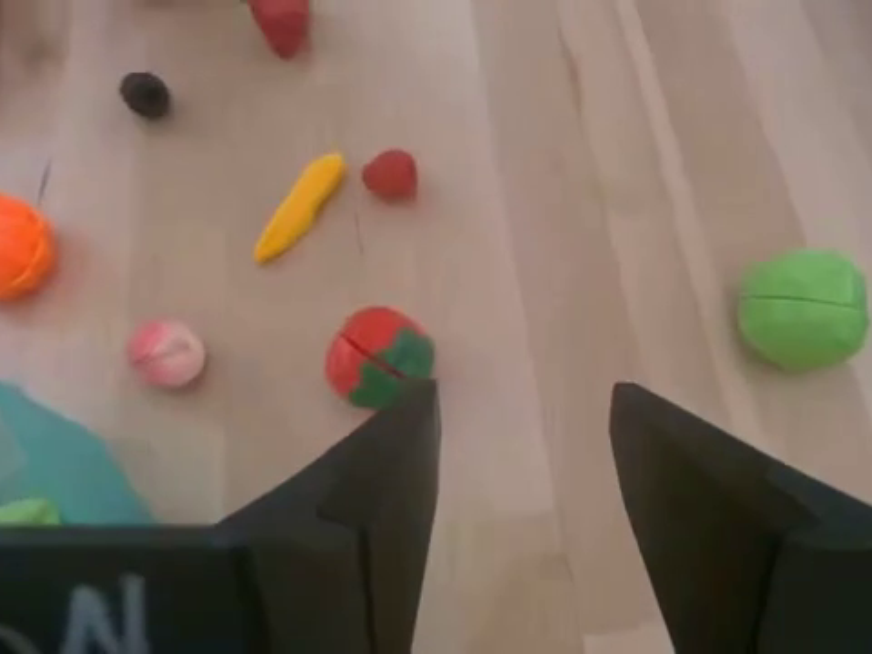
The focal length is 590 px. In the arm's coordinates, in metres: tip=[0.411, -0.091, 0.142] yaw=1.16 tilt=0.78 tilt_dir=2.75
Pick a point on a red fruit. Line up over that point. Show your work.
Red fruit: at (389, 173)
Spot straight below the gripper: (496, 510)
Gap right in the image ≈ -0.049 m
Gap up in the image ≈ 0.154 m
Image right, in the arm's axes = (cos(yaw), sin(yaw)) = (cos(1.16), sin(1.16)) = (0.399, 0.917)
Image up, in the arm's axes = (-sin(yaw), cos(yaw)) = (-0.917, 0.399)
Move = gap right * image right + gap up * image up = -0.049 * (0.399, 0.917) + 0.154 * (-0.917, 0.399) = (-0.161, 0.017) m
Target = tip + move = (0.411, -0.091) + (-0.161, 0.017) = (0.250, -0.074) m
Distance to move = sqrt((-0.161)^2 + 0.017^2) = 0.162 m
Lined up before the move (within 0.02 m)? 0.162 >= 0.02, so no
